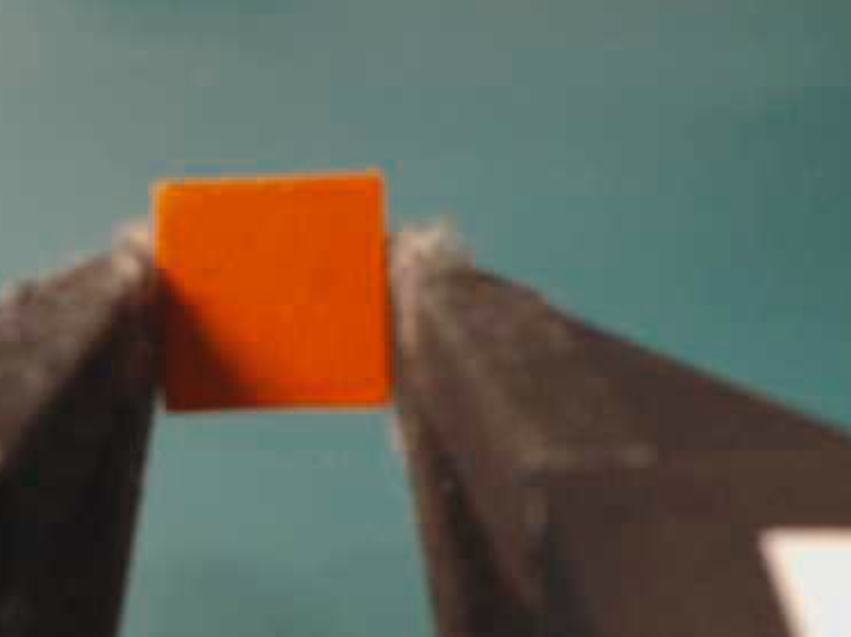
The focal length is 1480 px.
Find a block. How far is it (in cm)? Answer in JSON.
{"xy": [271, 265], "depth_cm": 15.4}
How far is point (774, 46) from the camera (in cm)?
39.2
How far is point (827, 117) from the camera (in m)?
0.387
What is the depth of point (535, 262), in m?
0.365
